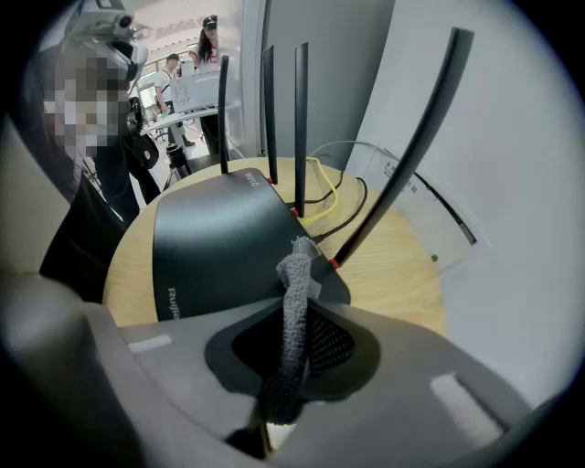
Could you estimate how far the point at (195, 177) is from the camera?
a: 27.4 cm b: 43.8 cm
a

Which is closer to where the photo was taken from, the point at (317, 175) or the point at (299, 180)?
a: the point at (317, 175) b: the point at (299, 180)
b

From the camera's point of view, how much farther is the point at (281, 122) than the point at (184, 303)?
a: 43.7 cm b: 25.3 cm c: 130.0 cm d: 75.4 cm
b

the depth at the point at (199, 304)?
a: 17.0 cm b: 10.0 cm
b

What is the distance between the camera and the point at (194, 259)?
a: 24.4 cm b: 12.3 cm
b

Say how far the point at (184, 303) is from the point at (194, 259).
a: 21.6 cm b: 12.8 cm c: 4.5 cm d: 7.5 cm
c

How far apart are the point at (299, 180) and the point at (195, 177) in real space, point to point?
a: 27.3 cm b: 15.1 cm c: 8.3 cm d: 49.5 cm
a

